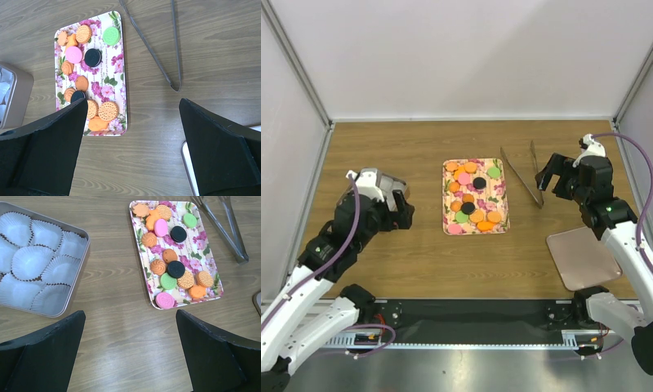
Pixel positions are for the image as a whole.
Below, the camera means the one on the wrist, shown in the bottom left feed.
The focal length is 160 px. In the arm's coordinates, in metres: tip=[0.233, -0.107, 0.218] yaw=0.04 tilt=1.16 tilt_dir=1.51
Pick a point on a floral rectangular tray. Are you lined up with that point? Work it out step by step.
Floral rectangular tray: at (199, 247)
Going straight down, the gripper lands at: (108, 327)
Gap right in the picture ≈ 0.249 m
Gap up in the picture ≈ 0.228 m
Picture right, in the arm's axes = (cos(yaw), sin(yaw)) = (cos(0.04), sin(0.04)) = (0.999, 0.040)
Picture up, in the arm's axes = (-sin(yaw), cos(yaw)) = (-0.040, 0.999)
Move = gap right × picture right + gap up × picture up = 0.249 × (0.999, 0.040) + 0.228 × (-0.040, 0.999) = (0.240, 0.238) m
New position = tip + move = (0.233, -0.107) + (0.240, 0.238) = (0.473, 0.131) m
Length of the move = √(0.240² + 0.238²) = 0.338 m
Lined up (within 0.02 m)? 0.338 ≥ 0.02, so no
